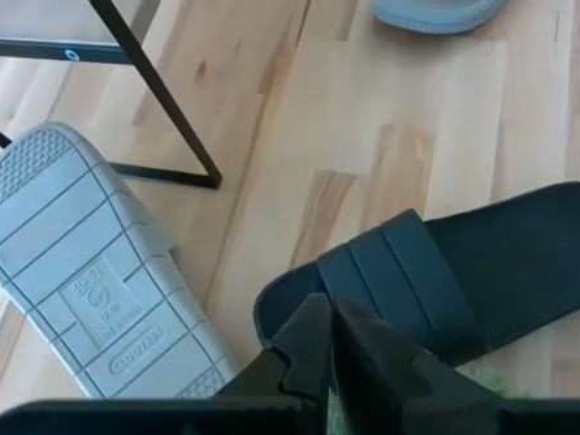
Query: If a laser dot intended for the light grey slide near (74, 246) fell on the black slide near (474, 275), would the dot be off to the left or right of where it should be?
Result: right
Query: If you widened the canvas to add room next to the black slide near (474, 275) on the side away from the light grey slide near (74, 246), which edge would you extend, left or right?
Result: right
